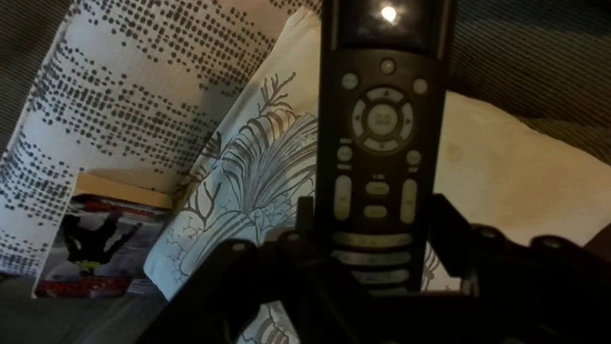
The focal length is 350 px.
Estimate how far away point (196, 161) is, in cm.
44.7
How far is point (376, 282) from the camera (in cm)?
14.4
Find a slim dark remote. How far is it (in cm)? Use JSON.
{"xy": [387, 36], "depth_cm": 12.3}
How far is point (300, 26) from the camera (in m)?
0.42
